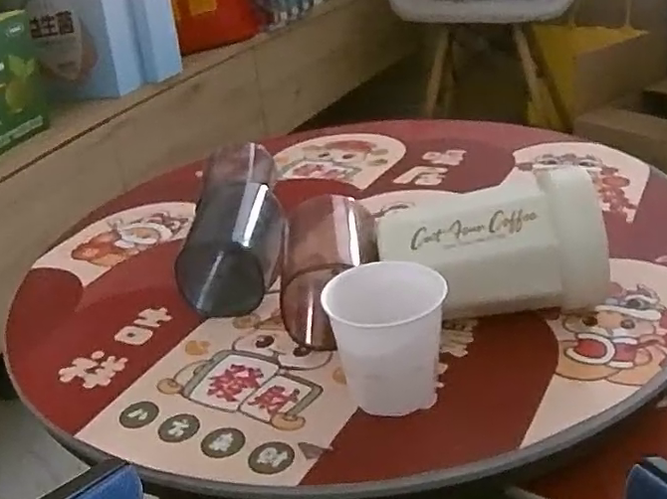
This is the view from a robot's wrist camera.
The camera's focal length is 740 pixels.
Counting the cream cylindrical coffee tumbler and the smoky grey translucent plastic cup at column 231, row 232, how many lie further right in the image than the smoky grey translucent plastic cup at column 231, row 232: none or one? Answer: One.
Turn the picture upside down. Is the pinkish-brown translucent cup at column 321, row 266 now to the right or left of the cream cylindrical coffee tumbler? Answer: Right.
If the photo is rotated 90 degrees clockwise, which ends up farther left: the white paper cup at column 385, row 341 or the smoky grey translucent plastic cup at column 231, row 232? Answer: The white paper cup.
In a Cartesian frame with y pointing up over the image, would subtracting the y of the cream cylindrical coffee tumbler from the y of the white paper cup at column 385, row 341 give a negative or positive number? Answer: Negative.
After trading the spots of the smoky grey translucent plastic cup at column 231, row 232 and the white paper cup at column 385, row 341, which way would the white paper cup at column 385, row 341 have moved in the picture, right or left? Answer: Left.
